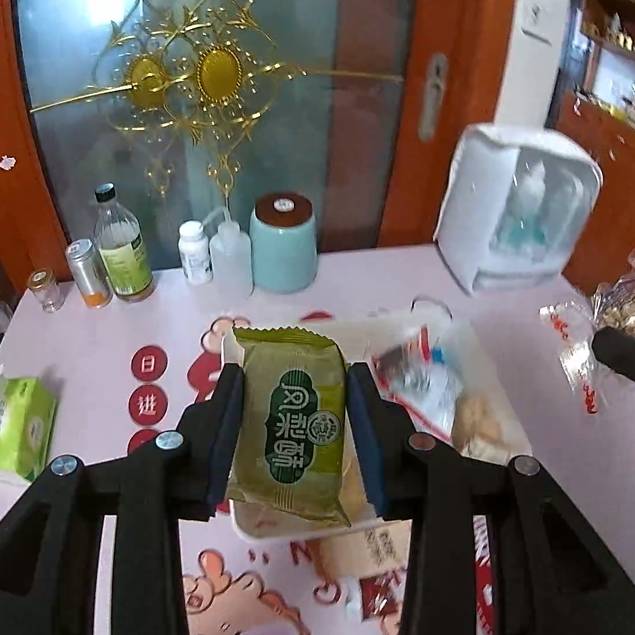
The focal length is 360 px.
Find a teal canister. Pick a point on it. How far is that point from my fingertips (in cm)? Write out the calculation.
Where the fingertips would meet: at (288, 377), depth ≈ 13.1 cm
Teal canister: at (284, 248), depth ≈ 51.9 cm
Ahead = object depth - fingertip depth = 51.9 - 13.1 = 38.8 cm
Right of the fingertips ≈ -0.7 cm
Down from the fingertips ≈ -8.7 cm
Straight-line distance = √(ahead² + right² + down²) = √(38.8² + (-0.7)² + (-8.7)²) = 39.8 cm
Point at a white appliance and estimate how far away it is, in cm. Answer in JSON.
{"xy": [519, 216], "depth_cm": 49.0}
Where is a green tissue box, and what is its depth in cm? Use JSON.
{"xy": [11, 425], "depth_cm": 30.2}
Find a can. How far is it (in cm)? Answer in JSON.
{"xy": [87, 274], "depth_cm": 49.5}
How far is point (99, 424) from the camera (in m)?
0.39
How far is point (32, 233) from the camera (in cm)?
51.3
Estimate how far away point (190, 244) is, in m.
0.54
